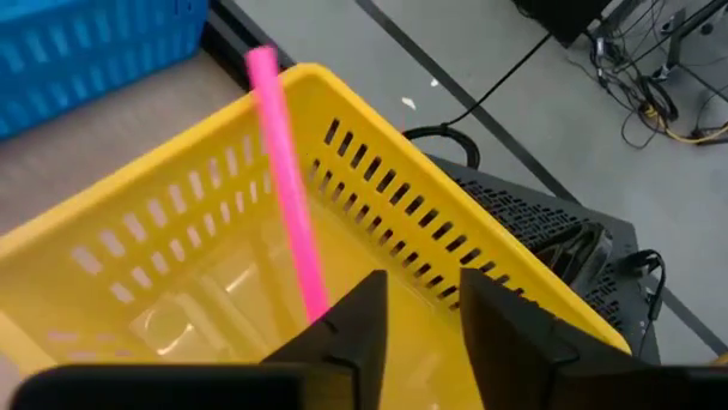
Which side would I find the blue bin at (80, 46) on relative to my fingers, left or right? Should be left.
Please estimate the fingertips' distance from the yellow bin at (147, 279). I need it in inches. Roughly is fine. The fingertips are 4 in from the yellow bin at (147, 279).
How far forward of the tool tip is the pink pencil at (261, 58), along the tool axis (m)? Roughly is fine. About 0.04 m, forward only.
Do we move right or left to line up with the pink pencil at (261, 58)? Left, no doubt.
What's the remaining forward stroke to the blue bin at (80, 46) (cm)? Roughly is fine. Approximately 4 cm.
